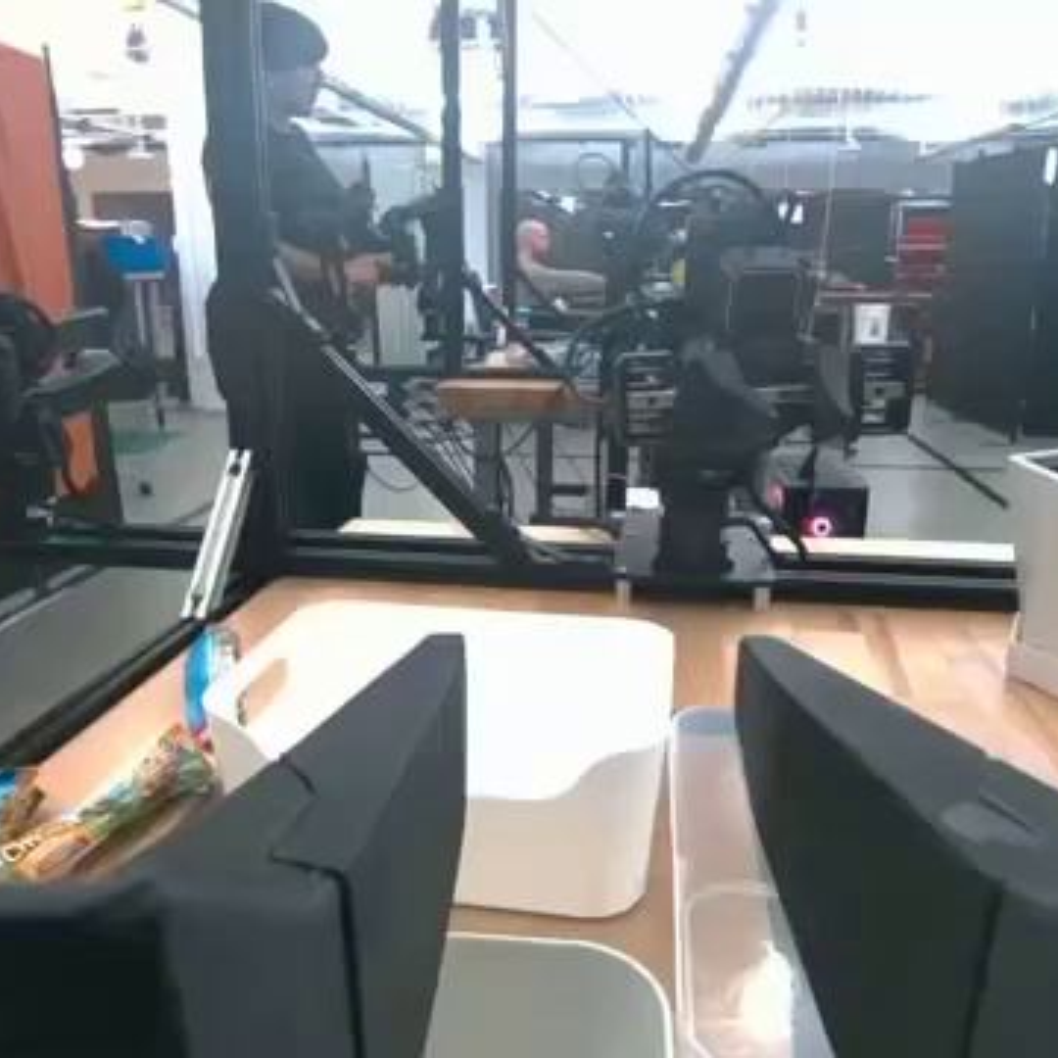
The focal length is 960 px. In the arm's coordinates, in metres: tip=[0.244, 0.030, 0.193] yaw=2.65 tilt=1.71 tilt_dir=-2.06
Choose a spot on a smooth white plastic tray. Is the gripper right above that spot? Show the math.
Smooth white plastic tray: pixel (568, 674)
Spot straight below the gripper: below the picture
Error right in the picture ~ 0.009 m
Error up in the picture ~ 0.367 m
Picture right, in the arm's axes = (cos(yaw), sin(yaw)) = (cos(2.65), sin(2.65)) = (-0.882, 0.472)
Picture up, in the arm's axes = (-sin(yaw), cos(yaw)) = (-0.472, -0.882)
Move = error right * picture right + error up * picture up = 0.009 * (-0.882, 0.472) + 0.367 * (-0.472, -0.882) = (-0.181, -0.319) m
New position = tip + move = (0.244, 0.030) + (-0.181, -0.319) = (0.063, -0.289) m
Distance to move = sqrt((-0.181)**2 + (-0.319)**2) = 0.367 m
Lined up (within 0.02 m)? 0.367 >= 0.02, so no
